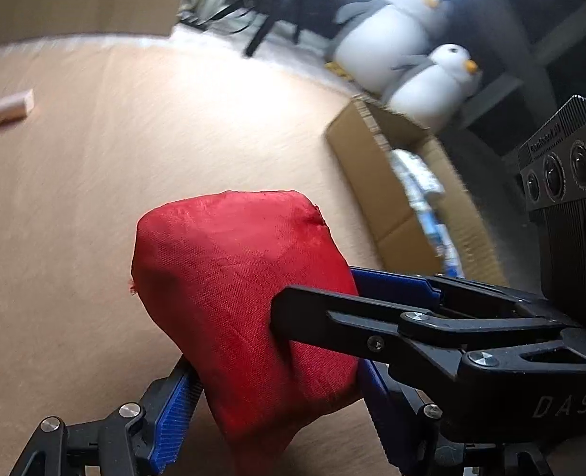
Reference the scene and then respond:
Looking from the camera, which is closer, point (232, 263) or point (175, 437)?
point (175, 437)

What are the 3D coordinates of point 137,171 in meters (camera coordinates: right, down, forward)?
(-0.112, -0.051, 0.189)

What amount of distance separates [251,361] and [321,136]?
0.296 m

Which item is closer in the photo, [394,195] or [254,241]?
[254,241]

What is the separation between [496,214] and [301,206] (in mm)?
770

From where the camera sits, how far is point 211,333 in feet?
0.293

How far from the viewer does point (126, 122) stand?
204 mm

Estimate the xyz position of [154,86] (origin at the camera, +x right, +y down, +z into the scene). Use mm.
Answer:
(-133, -155, 240)

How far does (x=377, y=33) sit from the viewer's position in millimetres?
420

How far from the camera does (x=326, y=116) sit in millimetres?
368

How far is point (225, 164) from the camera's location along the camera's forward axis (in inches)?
9.22

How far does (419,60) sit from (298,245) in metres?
0.470

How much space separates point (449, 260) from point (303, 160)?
0.675ft

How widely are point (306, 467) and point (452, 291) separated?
0.141 metres

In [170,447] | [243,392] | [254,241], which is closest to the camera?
[170,447]

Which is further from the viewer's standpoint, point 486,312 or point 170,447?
point 486,312

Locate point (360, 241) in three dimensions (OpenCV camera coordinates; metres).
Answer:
(0.064, 0.002, 0.275)

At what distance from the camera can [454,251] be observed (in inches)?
13.30

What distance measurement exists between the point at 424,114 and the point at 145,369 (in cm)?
51.5

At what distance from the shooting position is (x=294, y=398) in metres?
0.093

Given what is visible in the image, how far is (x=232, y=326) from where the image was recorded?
92 millimetres

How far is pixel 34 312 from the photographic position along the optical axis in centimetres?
11.1

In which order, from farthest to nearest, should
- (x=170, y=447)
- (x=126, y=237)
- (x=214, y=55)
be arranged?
(x=214, y=55) → (x=126, y=237) → (x=170, y=447)
